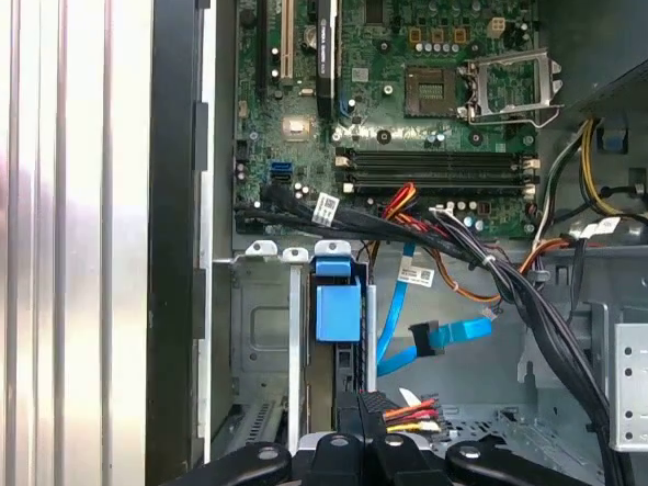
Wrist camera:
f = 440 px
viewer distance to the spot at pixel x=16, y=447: 363 millimeters
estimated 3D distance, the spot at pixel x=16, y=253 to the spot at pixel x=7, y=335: 69 millimeters
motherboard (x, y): x=421, y=87
